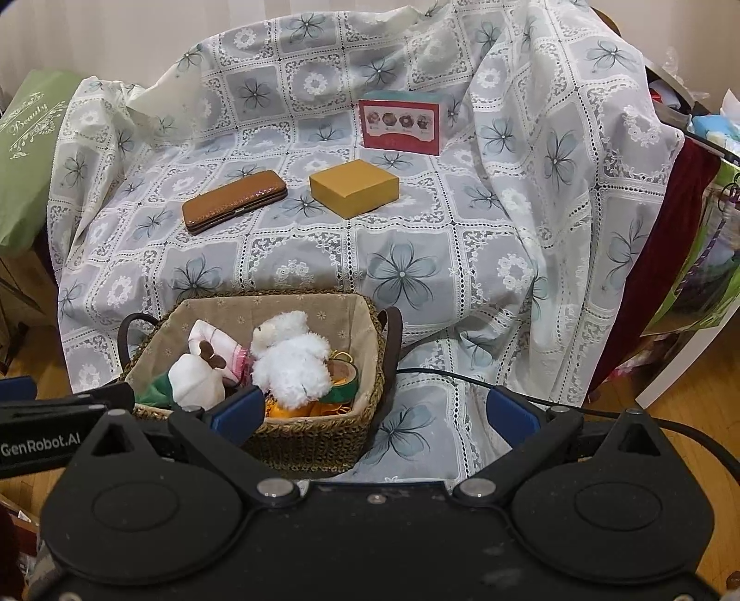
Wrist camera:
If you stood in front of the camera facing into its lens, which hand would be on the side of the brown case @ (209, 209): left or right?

Right

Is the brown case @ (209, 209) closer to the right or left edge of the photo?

Left

